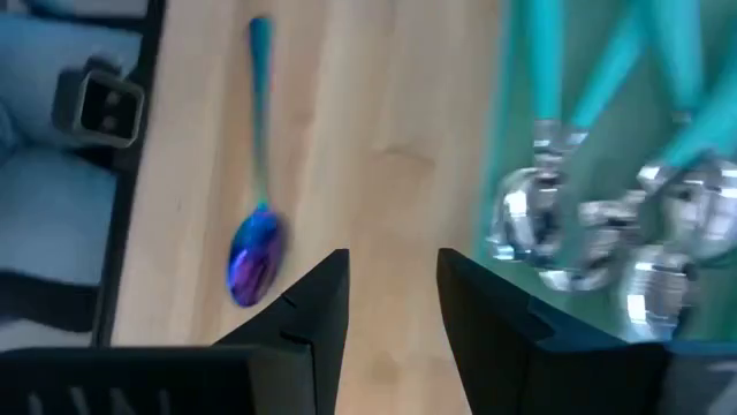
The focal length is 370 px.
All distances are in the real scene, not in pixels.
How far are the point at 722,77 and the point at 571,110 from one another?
0.217 ft

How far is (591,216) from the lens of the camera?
0.662 ft

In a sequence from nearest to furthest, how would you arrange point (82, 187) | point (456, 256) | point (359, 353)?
point (456, 256)
point (359, 353)
point (82, 187)

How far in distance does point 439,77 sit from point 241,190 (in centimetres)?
15.7

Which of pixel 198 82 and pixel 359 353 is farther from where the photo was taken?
pixel 198 82

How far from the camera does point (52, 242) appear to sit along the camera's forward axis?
1.024 ft

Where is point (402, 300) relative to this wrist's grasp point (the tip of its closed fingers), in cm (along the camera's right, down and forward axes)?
(1.2, 4.0, 12.9)

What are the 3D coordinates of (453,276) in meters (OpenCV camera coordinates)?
(0.020, 0.016, 0.089)

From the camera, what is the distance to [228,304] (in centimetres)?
26.9

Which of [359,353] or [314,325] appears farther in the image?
[359,353]

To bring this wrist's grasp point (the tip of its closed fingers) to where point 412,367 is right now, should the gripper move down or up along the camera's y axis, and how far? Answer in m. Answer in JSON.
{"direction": "down", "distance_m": 0.082}

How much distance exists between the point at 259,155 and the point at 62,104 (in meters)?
0.130

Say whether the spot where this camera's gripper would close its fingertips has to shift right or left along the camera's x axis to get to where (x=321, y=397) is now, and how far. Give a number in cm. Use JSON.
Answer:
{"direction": "left", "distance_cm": 1.9}

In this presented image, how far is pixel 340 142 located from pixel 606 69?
0.525 ft

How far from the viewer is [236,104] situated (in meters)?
0.273

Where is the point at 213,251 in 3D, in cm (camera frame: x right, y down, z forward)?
(-11.2, 3.2, 27.4)

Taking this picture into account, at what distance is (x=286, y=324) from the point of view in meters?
0.065

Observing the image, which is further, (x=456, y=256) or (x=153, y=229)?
(x=153, y=229)

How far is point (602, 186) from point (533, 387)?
192 mm

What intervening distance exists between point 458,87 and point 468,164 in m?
0.049

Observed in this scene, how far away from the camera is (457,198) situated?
0.761 ft

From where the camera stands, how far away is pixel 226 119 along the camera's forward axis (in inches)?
10.81

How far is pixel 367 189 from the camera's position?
0.246 metres

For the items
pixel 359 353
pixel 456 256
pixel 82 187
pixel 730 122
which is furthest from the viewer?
pixel 82 187

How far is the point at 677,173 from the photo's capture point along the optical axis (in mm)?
192

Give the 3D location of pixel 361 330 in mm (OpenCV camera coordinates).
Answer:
(-4, 80, 244)

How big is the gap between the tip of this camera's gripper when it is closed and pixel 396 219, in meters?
0.133
